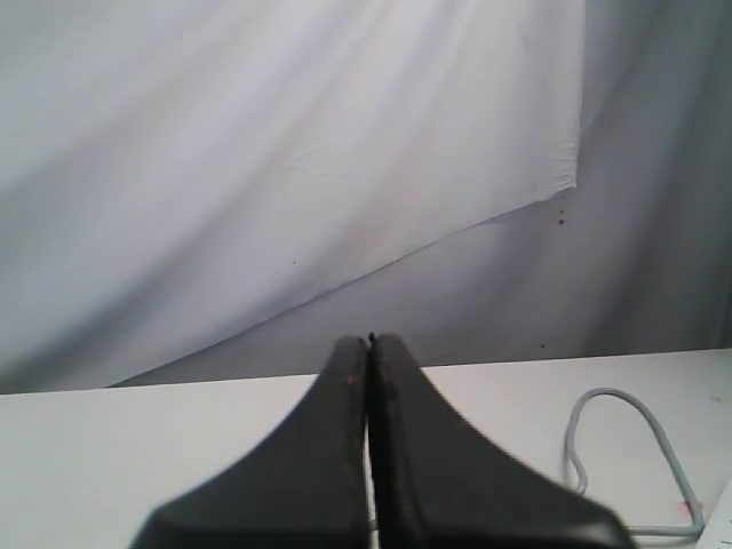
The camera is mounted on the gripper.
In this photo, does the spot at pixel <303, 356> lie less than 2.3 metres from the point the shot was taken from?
Yes
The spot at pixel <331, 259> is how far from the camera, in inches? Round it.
37 inches or so.
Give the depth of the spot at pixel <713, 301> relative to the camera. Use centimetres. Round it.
Roughly 113 centimetres from the viewpoint.
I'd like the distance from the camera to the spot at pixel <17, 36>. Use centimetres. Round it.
Roughly 69 centimetres from the viewpoint.
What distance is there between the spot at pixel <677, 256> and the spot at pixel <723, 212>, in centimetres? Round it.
They're about 11 centimetres apart.
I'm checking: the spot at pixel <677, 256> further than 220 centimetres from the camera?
No
